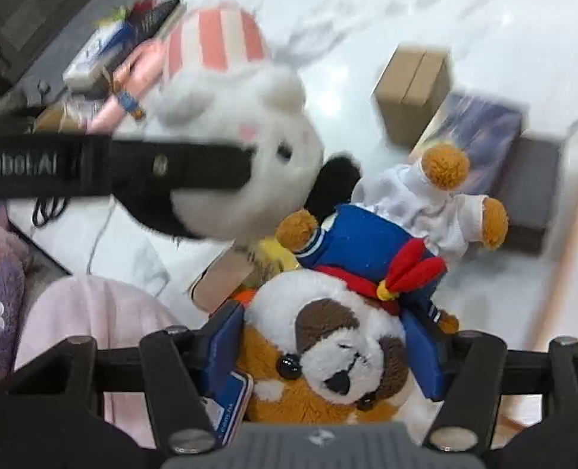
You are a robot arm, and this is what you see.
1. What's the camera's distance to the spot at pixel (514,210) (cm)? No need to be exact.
24 cm
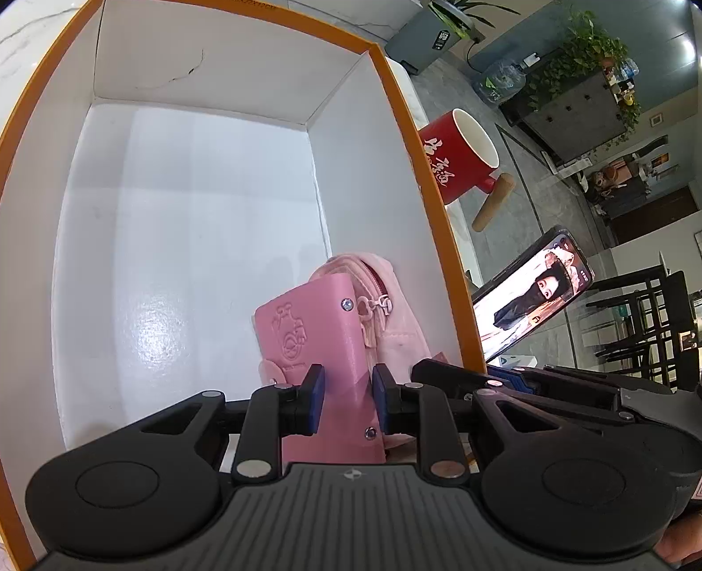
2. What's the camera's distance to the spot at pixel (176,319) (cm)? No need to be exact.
17 cm
